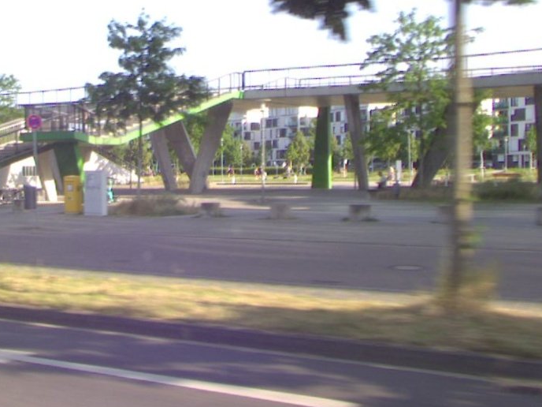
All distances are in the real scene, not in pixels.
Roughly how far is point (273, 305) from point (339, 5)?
11.0ft

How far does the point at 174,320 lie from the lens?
26.0 feet

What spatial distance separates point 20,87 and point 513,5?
149 feet

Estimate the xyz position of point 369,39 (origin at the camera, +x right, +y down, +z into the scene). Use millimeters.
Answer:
(4632, -7801, 39536)

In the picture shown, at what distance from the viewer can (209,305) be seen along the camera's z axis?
867 cm

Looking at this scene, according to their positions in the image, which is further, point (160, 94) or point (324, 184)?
point (324, 184)

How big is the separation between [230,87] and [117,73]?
19478 mm

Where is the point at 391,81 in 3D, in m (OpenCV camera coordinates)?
(5.75, -5.86, 40.35)

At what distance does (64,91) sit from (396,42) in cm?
2584

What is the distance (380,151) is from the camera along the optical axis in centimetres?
3802

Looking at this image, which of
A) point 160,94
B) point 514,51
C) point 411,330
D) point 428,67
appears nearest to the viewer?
point 411,330

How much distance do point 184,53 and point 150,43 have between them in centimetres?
217

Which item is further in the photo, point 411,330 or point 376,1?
point 376,1

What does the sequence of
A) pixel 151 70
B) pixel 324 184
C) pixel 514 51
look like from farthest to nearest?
pixel 324 184
pixel 514 51
pixel 151 70

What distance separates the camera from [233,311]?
843 centimetres

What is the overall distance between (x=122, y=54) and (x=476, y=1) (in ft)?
70.5

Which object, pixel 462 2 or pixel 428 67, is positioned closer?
pixel 462 2

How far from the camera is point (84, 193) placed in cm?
2581

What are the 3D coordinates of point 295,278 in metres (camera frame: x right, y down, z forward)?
(0.34, 1.19, 13.33)

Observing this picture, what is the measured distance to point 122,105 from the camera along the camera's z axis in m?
27.0

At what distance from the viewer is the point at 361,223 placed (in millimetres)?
22583

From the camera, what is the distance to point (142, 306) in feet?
27.5

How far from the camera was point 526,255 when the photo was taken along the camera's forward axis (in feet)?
53.5
